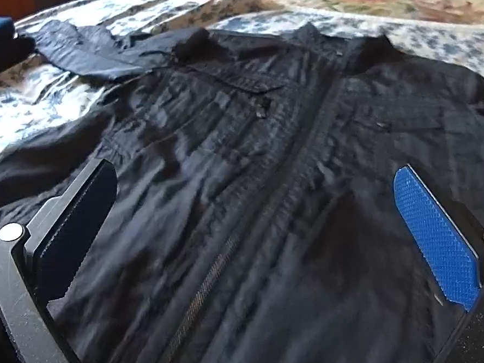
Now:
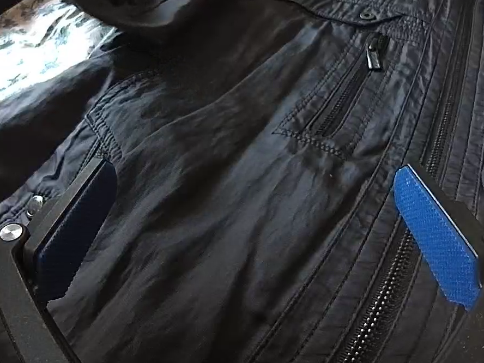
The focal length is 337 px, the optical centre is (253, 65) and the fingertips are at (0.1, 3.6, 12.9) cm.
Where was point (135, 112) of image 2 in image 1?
[134, 136]
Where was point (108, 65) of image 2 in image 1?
[111, 112]
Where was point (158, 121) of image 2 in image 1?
[147, 141]
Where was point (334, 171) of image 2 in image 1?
[237, 160]
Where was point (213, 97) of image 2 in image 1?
[172, 130]
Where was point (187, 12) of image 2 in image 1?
[152, 84]
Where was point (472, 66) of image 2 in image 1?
[322, 112]
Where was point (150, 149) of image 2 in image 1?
[146, 153]
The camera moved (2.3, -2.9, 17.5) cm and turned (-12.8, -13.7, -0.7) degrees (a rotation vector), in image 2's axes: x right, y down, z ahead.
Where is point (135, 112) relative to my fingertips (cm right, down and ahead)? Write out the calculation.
Same point in image 1: (134, 136)
Lens distortion: too large to triangulate
Estimated depth ≈ 17.9 cm
Right of the camera ≈ -6.6 cm
Down from the camera ≈ 2.6 cm
From the fingertips = (right, down, depth) - fingertips = (-6.6, 2.6, 17.9) - (0.1, 3.6, 12.9) = (-6.7, -1.0, 5.0) cm
Would the fingertips close on that exact spot? no
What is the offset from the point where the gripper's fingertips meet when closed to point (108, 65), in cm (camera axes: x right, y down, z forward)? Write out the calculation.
Same point in image 1: (111, 112)
Lens distortion: too large to triangulate
Estimated depth ≈ 20.7 cm
Right of the camera ≈ -9.6 cm
Down from the camera ≈ 0.0 cm
From the fingertips = (right, down, depth) - fingertips = (-9.6, 0.0, 20.7) - (0.1, 3.6, 12.9) = (-9.7, -3.6, 7.8) cm
Would the fingertips close on that exact spot? no
